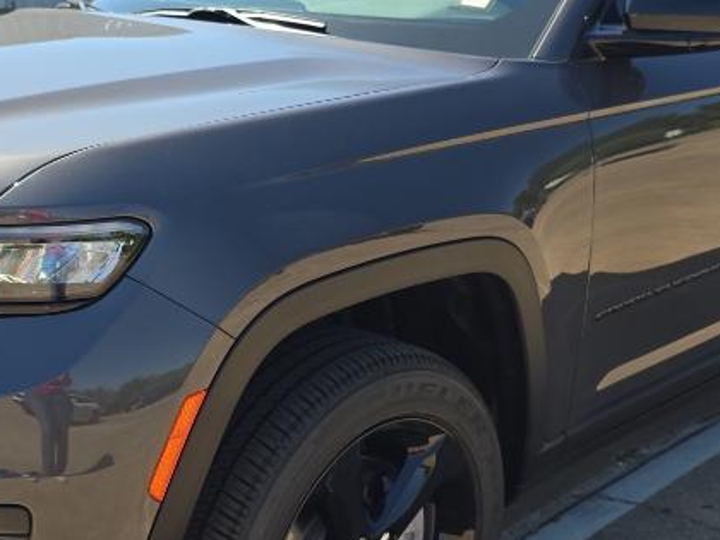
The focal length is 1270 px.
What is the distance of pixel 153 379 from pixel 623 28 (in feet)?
4.79

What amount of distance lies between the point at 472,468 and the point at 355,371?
451mm

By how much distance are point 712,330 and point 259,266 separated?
1.70m

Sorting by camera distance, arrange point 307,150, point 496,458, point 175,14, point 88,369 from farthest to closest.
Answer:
point 175,14 → point 496,458 → point 307,150 → point 88,369

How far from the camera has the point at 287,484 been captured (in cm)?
206

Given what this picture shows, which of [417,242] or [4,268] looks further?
[417,242]

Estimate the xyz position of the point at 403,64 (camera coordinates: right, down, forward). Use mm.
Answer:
(88, -421, 2603)

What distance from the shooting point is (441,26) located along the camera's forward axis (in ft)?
9.26

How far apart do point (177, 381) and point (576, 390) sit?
1216 mm

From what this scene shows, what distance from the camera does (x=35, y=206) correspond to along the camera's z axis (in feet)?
5.89

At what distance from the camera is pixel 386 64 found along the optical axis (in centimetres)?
259

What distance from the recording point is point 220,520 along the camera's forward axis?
2027mm

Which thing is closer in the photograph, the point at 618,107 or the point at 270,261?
the point at 270,261

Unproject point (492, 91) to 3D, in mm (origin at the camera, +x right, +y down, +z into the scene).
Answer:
(258, -350, 2504)

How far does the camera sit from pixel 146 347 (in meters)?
1.82

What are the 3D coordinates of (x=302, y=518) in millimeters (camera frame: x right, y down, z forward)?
(-103, 439, 2255)

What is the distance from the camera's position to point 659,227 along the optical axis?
292 cm

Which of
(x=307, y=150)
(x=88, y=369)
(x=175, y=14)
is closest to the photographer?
(x=88, y=369)

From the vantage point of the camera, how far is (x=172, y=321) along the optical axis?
6.07ft

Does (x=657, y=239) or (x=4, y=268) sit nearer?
(x=4, y=268)

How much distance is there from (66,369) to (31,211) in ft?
0.76

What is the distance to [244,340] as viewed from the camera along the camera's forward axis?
6.40ft

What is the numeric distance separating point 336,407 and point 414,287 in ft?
1.13
